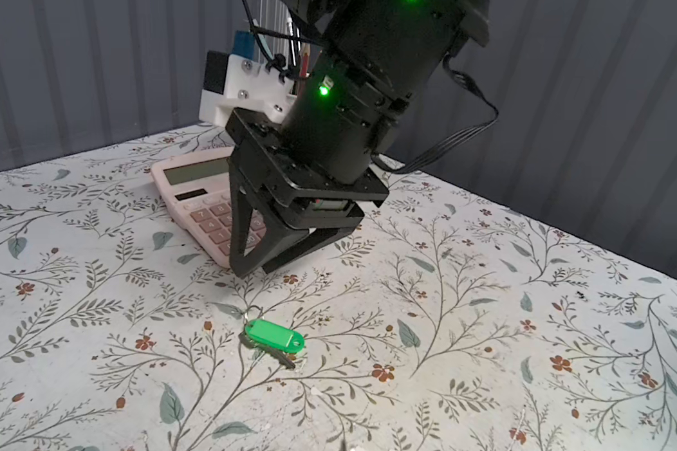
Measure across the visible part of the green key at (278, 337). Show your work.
Real size ≈ 4.8 cm
Edge pixels: (246, 325), (304, 347)
Apparent size = √((304 − 246)² + (347 − 325)²) = 62 px
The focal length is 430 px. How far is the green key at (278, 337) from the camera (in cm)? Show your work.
Depth = focal length × real size ÷ apparent size = 430 × 4.8 ÷ 62 = 33.3 cm
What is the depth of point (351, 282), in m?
0.418
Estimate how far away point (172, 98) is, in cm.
65.1
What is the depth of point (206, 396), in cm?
29.6
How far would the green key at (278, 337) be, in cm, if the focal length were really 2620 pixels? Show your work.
Depth = focal length × real size ÷ apparent size = 2620 × 4.8 ÷ 62 = 202.8 cm
